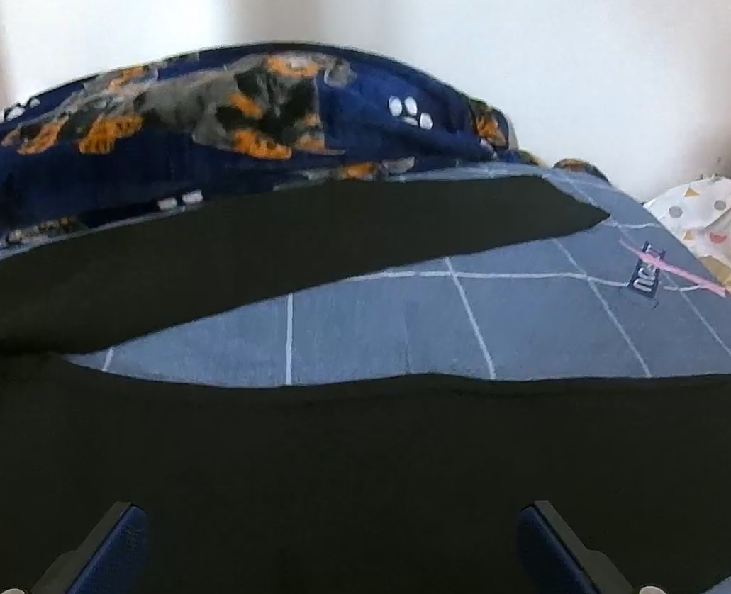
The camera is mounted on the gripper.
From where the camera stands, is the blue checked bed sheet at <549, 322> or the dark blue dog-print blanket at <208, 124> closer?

blue checked bed sheet

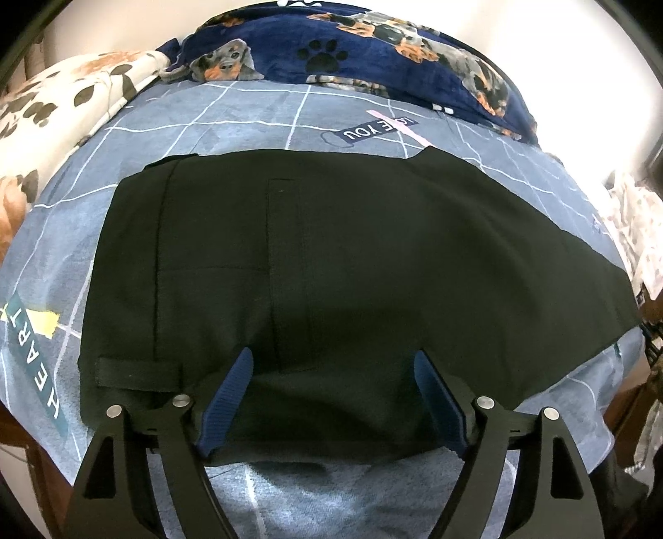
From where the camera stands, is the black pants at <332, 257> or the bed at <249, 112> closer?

black pants

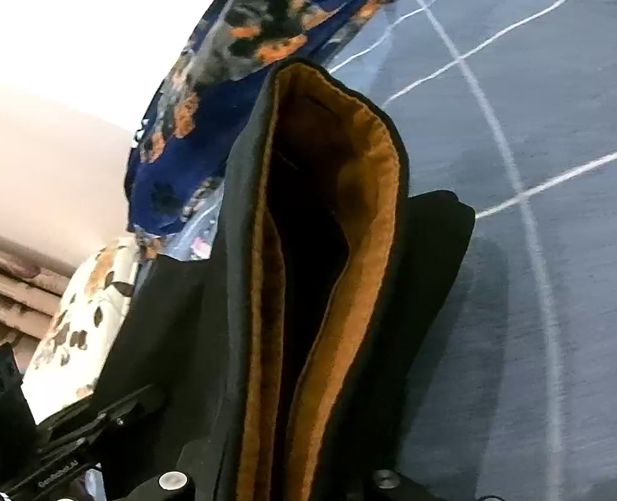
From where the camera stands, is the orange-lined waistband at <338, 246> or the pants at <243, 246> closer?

pants

